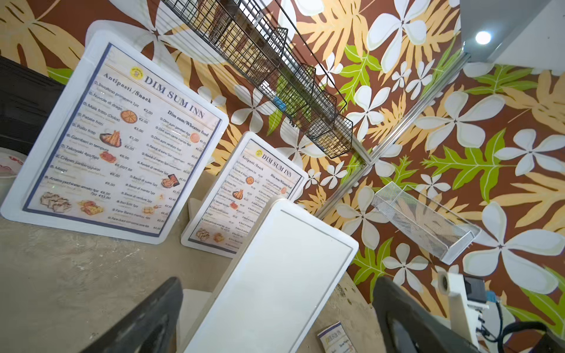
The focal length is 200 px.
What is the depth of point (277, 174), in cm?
38.5
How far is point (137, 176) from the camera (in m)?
0.267
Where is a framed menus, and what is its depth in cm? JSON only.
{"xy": [124, 146], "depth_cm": 24.8}
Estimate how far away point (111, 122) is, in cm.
23.4
